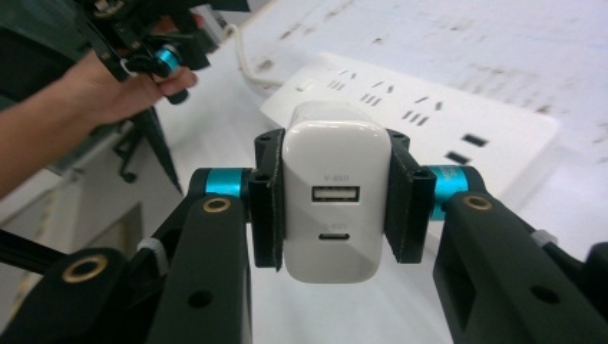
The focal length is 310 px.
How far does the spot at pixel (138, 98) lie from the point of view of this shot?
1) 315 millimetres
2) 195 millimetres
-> 1
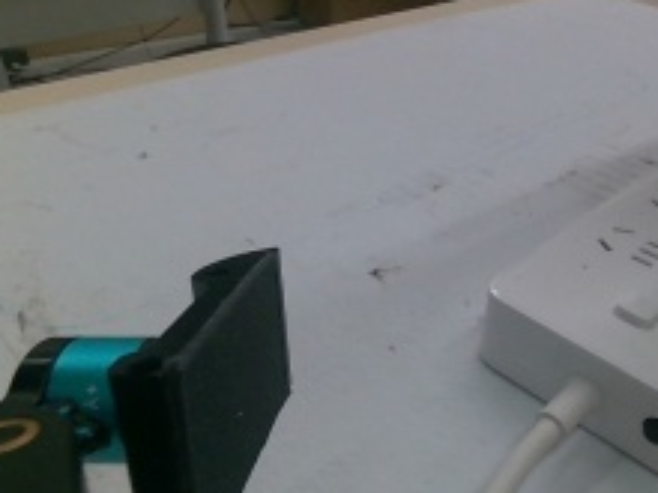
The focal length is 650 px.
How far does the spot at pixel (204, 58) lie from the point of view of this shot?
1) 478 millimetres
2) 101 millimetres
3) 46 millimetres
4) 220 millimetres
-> 1
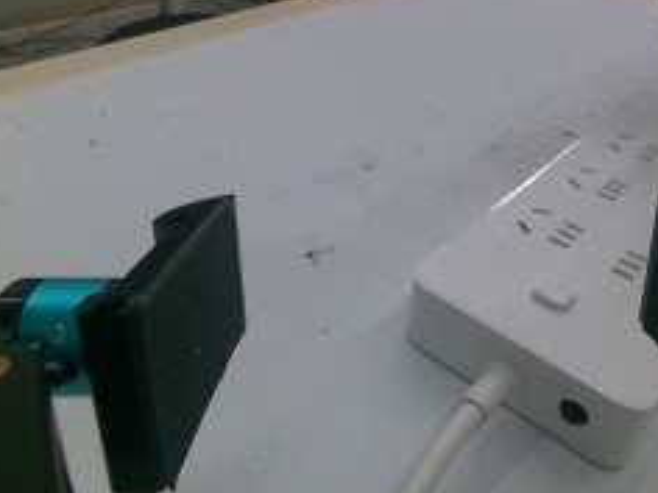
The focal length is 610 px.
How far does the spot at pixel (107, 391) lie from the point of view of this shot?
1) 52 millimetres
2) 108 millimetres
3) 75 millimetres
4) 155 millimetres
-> 3
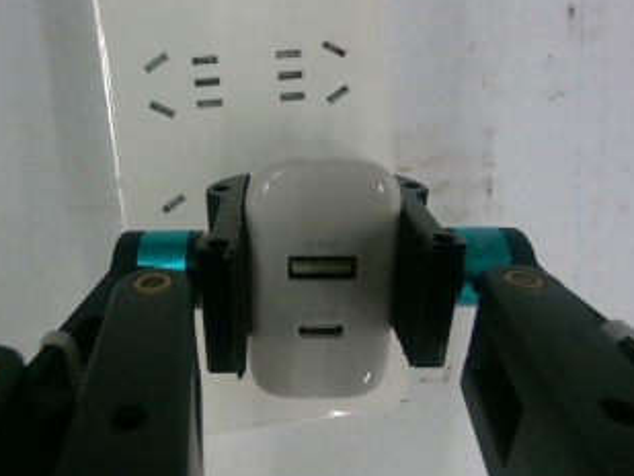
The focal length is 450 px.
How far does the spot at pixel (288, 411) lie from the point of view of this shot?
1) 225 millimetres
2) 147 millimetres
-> 2
